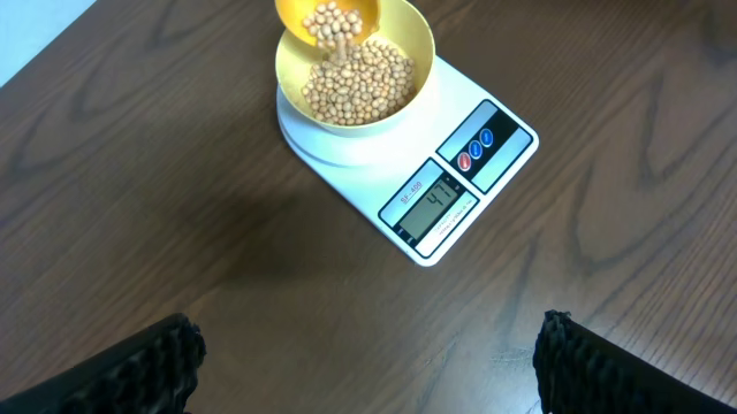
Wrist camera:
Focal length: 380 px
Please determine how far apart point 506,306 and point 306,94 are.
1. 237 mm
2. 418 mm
1. 237 mm
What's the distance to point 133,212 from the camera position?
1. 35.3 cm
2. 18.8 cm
1. 35.3 cm
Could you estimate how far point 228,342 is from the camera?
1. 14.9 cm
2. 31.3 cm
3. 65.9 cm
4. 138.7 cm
2. 31.3 cm
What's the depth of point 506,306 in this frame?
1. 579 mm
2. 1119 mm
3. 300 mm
3. 300 mm
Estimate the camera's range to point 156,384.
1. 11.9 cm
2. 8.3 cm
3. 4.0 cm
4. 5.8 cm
2. 8.3 cm
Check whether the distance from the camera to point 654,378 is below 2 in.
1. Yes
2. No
2. No
